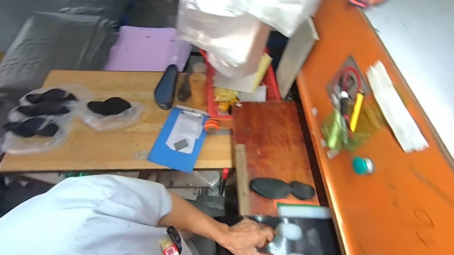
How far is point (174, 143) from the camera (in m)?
0.964
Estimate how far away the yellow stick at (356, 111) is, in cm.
43.8
